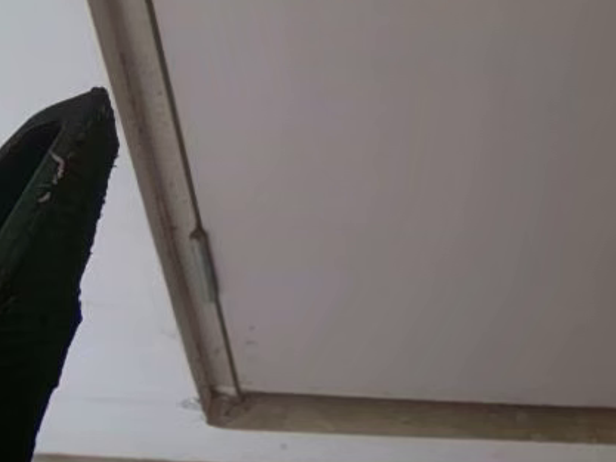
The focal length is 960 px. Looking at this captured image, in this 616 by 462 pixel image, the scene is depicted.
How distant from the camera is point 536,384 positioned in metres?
1.054

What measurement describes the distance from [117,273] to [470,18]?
1.380 ft

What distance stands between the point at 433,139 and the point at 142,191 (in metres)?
0.249

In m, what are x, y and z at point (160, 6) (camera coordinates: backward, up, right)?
(-0.702, 0.166, -0.106)

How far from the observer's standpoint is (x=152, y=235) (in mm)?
866

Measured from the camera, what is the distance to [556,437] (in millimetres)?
1083

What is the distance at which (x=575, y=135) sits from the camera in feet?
2.485

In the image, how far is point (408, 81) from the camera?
2.399 ft

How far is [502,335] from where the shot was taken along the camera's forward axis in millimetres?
988

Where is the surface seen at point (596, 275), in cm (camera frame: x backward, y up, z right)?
(-89.5, -4.0, 27.4)

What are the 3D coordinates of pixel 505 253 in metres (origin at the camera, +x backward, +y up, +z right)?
(-0.880, -0.018, 0.184)

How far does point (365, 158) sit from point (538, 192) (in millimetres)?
153

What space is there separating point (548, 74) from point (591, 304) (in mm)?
309

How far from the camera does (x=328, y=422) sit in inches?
43.60

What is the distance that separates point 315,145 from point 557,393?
0.459 meters

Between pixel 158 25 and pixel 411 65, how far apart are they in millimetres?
191

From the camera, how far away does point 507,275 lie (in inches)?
35.71

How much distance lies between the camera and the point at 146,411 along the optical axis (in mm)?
1106
